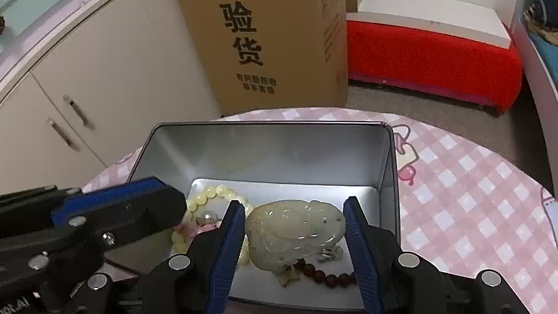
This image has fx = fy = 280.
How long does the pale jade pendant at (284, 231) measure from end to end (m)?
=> Physically, the pale jade pendant at (284, 231) is about 0.042m in length.
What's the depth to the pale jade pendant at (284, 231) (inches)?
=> The pale jade pendant at (284, 231) has a depth from the camera of 4.5in.
